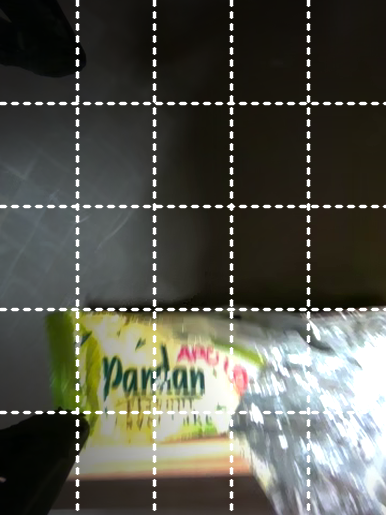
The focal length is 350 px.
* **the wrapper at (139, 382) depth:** 13 cm
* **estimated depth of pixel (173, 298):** 14 cm
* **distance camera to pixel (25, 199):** 14 cm
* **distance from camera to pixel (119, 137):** 13 cm
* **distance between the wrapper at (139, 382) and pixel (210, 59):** 12 cm
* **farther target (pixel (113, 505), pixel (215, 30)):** pixel (113, 505)
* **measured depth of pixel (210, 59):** 12 cm
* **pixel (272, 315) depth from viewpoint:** 13 cm
